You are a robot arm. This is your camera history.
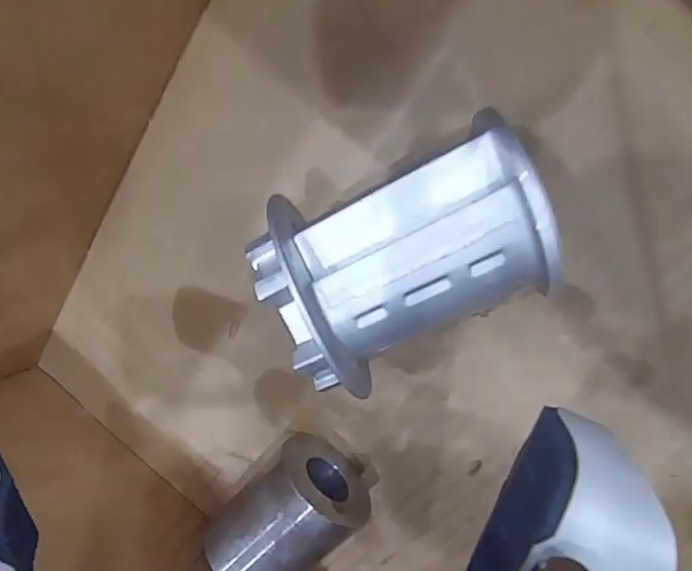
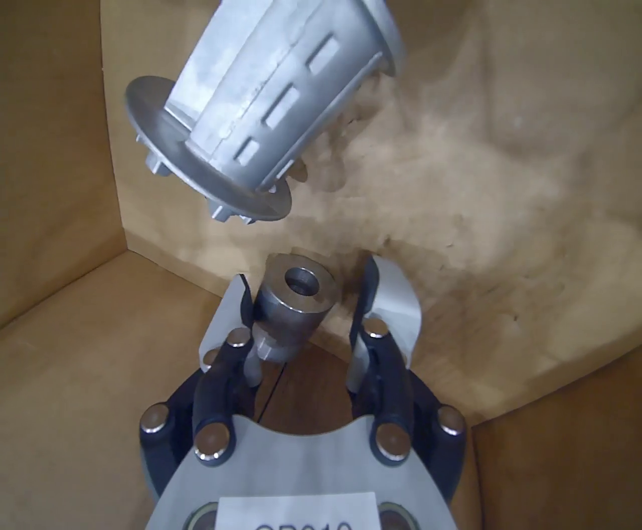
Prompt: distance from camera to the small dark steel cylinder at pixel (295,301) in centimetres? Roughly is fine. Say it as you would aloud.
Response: Twelve centimetres.

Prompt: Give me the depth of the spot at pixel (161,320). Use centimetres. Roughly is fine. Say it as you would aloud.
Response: Sixteen centimetres.

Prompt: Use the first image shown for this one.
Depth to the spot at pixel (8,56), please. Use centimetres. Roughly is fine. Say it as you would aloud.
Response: Eleven centimetres.

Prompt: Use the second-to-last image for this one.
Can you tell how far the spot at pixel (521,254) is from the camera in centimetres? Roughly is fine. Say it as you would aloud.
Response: Twelve centimetres.

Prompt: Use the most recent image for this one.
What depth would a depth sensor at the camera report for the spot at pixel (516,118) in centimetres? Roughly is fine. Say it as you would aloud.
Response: Eight centimetres.

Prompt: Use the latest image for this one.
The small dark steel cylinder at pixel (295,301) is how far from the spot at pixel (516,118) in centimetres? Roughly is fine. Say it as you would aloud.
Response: Eleven centimetres.

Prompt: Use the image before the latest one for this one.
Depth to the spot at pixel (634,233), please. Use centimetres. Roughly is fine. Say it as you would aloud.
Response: Fifteen centimetres.

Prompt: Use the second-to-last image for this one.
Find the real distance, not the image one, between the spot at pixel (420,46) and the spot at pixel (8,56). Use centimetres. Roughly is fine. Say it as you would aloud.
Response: Ten centimetres.

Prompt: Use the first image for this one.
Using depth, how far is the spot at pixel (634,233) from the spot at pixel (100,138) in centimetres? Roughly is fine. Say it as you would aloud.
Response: Fifteen centimetres.

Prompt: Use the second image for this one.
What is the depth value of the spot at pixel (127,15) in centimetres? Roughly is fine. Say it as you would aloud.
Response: Nine centimetres.

